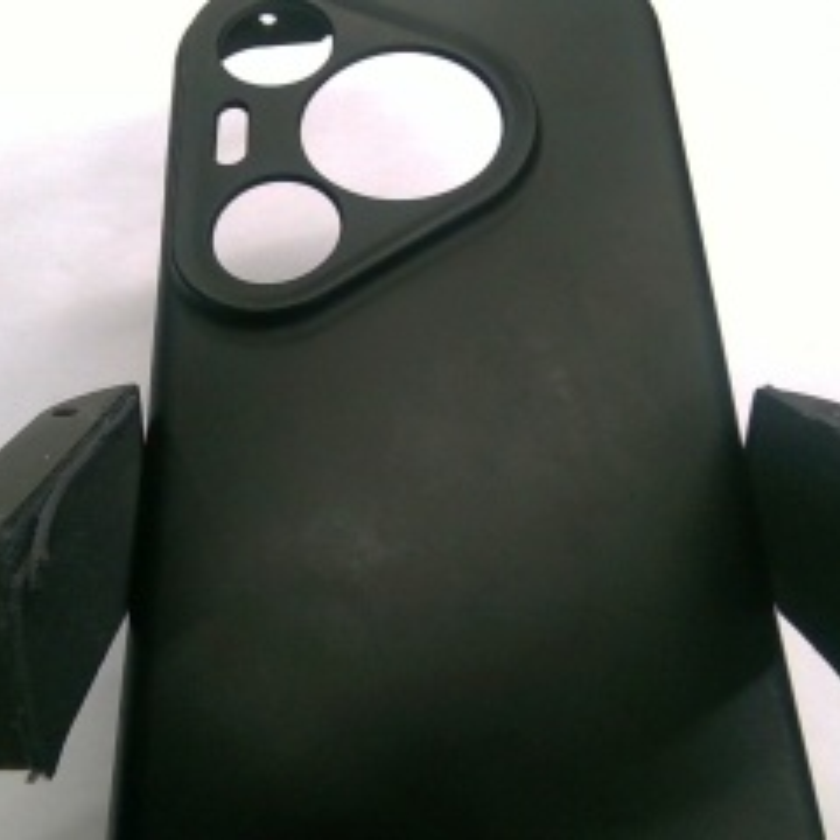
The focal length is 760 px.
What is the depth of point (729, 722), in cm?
7.1
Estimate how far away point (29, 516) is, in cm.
6.5
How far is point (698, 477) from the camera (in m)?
0.080
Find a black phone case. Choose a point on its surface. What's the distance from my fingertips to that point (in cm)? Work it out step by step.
Where the fingertips would meet: at (433, 463), depth ≈ 11.2 cm
Black phone case: at (453, 649), depth ≈ 7.4 cm
Ahead = object depth − fingertip depth = 7.4 − 11.2 = -3.8 cm
Right of the fingertips ≈ -0.2 cm
Down from the fingertips ≈ 1.6 cm
Total distance = √(ahead² + right² + down²) = √((-3.8)² + (-0.2)² + 1.6²) = 4.1 cm
